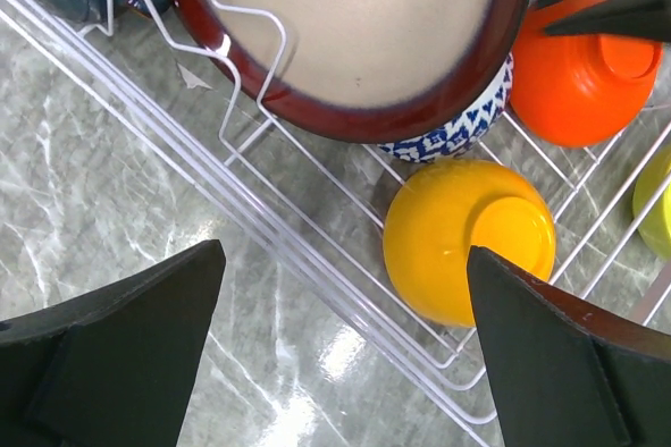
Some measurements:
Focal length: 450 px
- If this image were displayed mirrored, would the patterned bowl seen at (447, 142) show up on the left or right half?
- Left
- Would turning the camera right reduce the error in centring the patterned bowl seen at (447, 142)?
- Yes
